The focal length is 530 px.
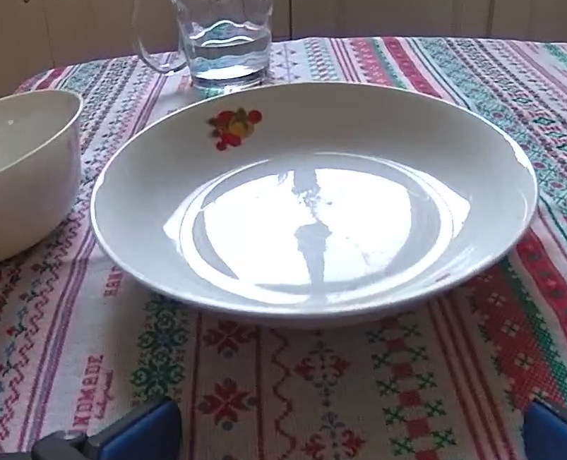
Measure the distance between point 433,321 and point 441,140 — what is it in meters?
0.107

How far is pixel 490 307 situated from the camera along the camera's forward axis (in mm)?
183

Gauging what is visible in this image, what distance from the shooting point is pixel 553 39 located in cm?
93.2

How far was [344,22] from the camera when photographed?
3.029ft

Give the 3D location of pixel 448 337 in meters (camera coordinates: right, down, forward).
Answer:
(0.057, 0.037, 0.173)

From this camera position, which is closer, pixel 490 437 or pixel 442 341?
pixel 490 437

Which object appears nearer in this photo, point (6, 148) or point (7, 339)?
point (7, 339)

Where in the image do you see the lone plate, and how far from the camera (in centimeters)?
[313, 199], 24.8 centimeters

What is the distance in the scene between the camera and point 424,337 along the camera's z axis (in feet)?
0.573

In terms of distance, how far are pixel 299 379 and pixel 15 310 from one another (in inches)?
4.98

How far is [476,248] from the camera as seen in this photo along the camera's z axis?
0.591 ft

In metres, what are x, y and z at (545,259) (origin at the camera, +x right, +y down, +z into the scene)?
(0.110, 0.011, 0.202)

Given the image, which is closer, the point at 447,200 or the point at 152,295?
the point at 152,295

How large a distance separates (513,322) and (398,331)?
0.142 ft

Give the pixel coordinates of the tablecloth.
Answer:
[359, 425]

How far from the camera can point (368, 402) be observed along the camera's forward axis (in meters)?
0.156

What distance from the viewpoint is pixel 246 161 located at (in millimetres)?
276

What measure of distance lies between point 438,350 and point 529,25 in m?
0.980

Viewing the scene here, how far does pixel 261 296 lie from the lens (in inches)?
7.67
